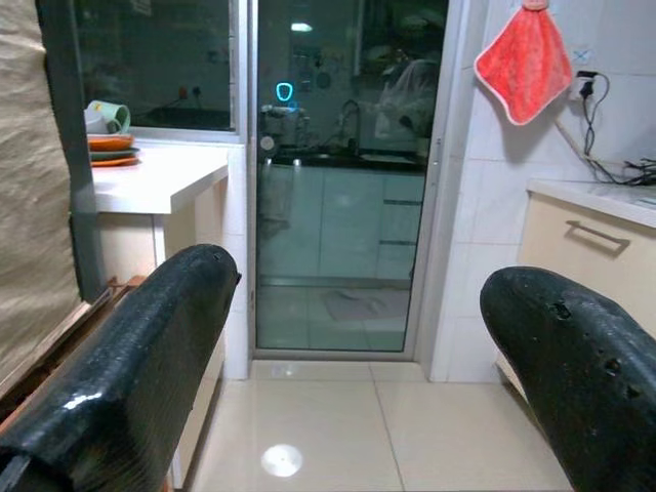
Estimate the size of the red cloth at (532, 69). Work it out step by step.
Actual span ≈ 20.4 cm
Endpoints: (500, 34), (557, 97)
Span in the image = √((557 − 500)² + (97 − 34)²) = 85 px
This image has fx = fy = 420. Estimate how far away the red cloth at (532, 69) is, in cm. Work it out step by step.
Depth = focal length × actual span / span in the image = 420 × 20.4 / 85 = 100.8 cm
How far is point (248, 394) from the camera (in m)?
1.296
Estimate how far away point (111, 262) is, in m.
0.744
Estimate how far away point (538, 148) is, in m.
1.093
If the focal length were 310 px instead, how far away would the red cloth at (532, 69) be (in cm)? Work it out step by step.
Depth = focal length × actual span / span in the image = 310 × 20.4 / 85 = 74.4 cm
